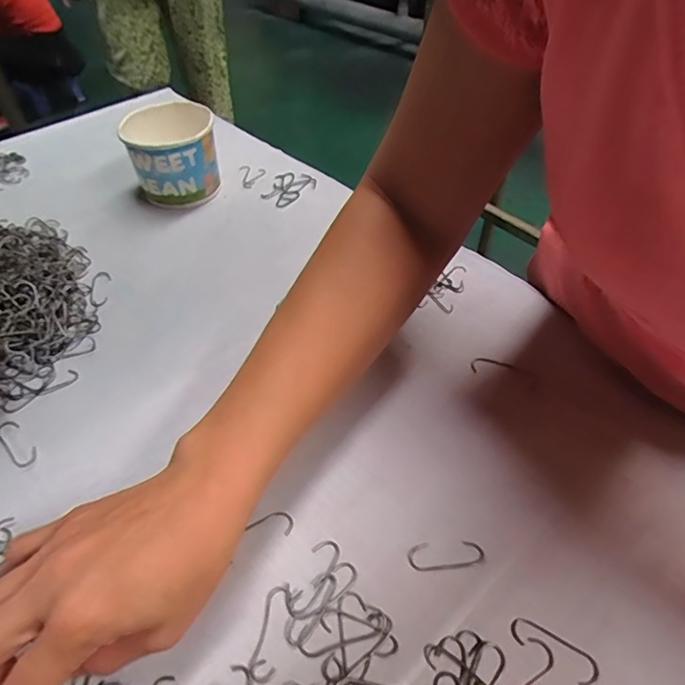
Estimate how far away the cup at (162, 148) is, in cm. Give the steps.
Edge pixels: (168, 101), (168, 208)
Actual span ~ 10.9 cm
Span in the image = 208 - 101 = 107 px
Focal length ~ 520 px
Distance from the camera = focal length * actual span / span in the image = 520 * 10.9 / 107 = 53.0 cm
